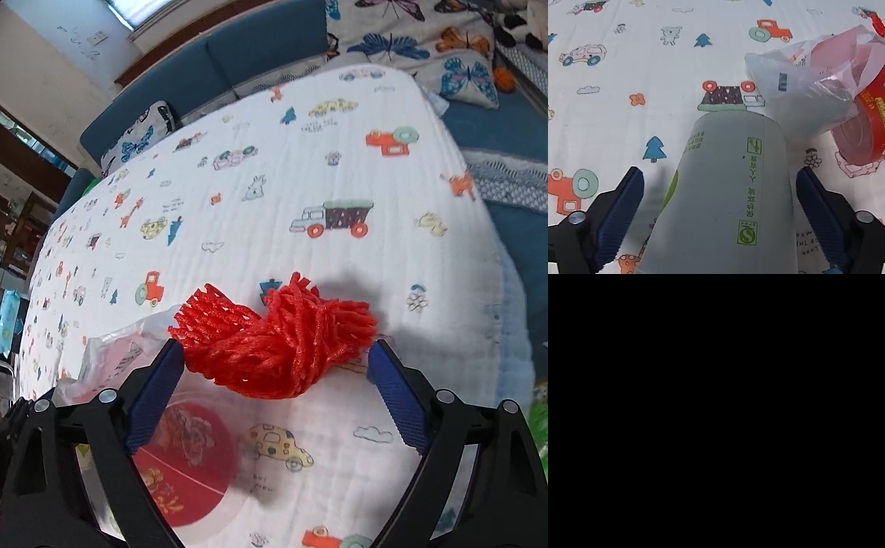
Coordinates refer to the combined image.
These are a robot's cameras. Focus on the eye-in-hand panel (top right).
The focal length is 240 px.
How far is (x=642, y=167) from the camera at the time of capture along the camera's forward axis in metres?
0.15

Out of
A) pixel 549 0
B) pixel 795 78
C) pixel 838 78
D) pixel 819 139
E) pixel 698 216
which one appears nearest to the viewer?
pixel 698 216

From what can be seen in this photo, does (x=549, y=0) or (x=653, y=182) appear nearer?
(x=653, y=182)

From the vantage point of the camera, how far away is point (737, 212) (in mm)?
86

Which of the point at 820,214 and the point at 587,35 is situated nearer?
the point at 820,214

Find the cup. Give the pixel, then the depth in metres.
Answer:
(726, 208), 0.087 metres

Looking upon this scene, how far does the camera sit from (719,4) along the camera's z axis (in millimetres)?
233

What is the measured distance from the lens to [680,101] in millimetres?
177

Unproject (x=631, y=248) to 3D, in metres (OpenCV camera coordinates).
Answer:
(-0.052, 0.071, 0.131)

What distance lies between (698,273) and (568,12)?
12.18 inches

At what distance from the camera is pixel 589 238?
0.225 feet

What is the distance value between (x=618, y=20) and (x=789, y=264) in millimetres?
257

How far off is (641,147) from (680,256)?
97 millimetres

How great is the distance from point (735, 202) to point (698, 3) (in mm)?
225

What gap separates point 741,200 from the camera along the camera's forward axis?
0.293 feet

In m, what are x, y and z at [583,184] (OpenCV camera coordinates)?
(-0.092, 0.035, 0.145)

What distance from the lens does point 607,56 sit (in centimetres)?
19.4

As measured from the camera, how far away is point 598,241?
68mm
